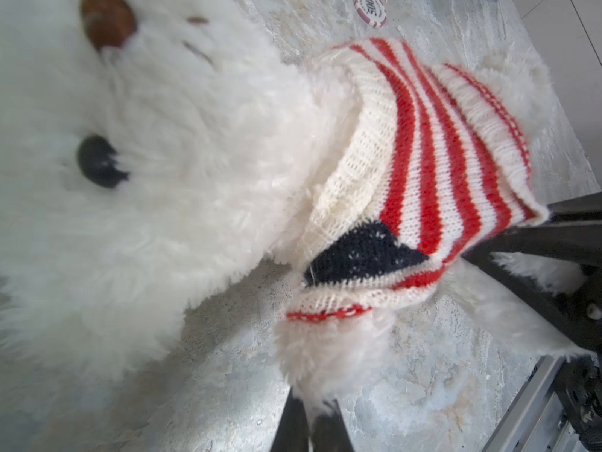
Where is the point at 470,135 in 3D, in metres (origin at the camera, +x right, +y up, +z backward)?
(0.073, 0.036, -0.108)

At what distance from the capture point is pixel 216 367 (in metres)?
0.141

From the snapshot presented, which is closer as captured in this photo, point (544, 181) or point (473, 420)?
point (473, 420)

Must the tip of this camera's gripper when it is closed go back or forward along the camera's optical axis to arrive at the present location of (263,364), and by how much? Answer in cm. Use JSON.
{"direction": "forward", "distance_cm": 5.9}

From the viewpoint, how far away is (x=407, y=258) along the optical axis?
0.086 metres

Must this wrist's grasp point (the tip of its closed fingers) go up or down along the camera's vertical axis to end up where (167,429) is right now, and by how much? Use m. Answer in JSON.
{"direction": "down", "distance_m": 0.041}

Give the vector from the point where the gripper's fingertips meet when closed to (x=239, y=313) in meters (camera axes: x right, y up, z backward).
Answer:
(-0.040, 0.006, -0.061)

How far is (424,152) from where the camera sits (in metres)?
0.097

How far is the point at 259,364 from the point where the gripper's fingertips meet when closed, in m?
0.068

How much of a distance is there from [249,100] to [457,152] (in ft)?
0.277

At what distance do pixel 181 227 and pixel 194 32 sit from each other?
48 millimetres

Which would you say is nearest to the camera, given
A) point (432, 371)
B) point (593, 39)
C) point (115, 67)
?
point (115, 67)

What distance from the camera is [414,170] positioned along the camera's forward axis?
0.308ft

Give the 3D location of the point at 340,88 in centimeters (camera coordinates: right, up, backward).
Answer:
(1.4, 4.5, -9.0)

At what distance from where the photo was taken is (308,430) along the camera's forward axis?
0.064m

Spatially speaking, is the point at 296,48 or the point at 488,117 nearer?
the point at 488,117

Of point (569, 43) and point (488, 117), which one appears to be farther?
point (569, 43)

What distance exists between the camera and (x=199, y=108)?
2.70 inches

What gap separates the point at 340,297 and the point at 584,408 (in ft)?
1.173

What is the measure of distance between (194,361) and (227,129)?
0.399 ft

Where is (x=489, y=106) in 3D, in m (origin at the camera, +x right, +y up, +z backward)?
(0.084, 0.049, -0.111)

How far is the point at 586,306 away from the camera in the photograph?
0.116 m

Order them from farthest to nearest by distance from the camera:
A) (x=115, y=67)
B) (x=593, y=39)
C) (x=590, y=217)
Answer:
(x=593, y=39), (x=590, y=217), (x=115, y=67)

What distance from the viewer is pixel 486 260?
135 mm

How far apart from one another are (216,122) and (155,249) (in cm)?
4.1

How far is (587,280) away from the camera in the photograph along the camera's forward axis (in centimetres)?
12.0

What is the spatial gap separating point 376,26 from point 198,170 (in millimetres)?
288
